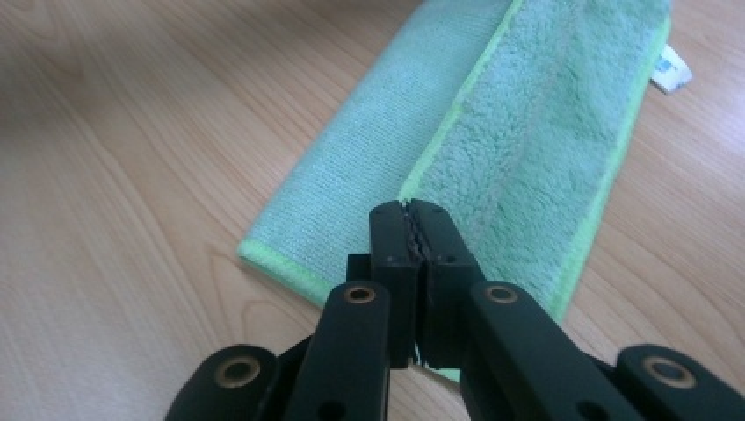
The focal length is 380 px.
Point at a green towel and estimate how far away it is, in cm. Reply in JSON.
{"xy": [480, 127], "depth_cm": 16.2}
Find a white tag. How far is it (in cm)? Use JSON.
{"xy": [672, 76], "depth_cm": 20.4}
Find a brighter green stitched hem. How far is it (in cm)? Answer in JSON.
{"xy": [308, 285], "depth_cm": 14.8}
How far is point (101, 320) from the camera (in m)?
0.148
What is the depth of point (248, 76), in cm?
20.8
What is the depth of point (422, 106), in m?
0.188
